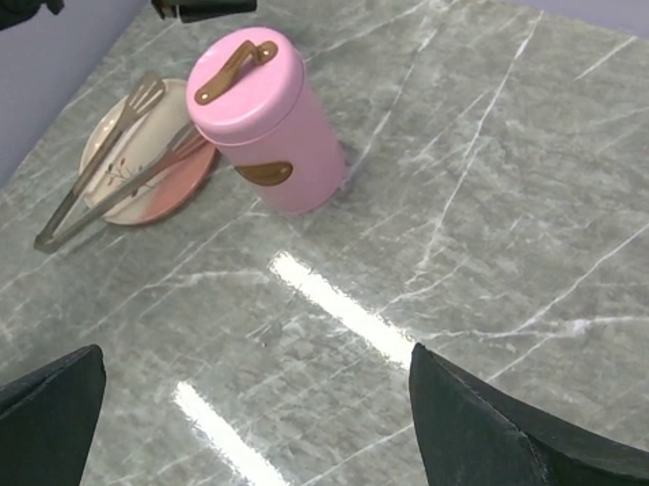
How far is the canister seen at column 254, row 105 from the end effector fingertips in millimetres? 336
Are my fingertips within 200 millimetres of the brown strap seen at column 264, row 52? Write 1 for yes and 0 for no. 0
